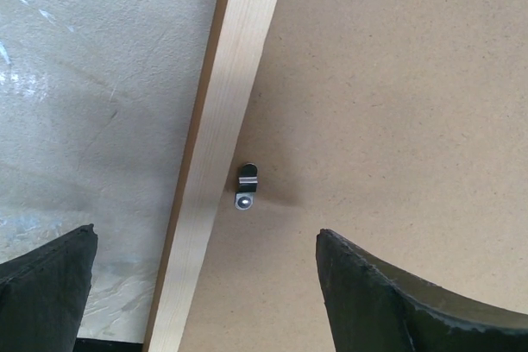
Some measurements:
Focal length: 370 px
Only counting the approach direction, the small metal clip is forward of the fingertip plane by 1.0 inches.
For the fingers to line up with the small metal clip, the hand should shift 0.7 inches to the right.
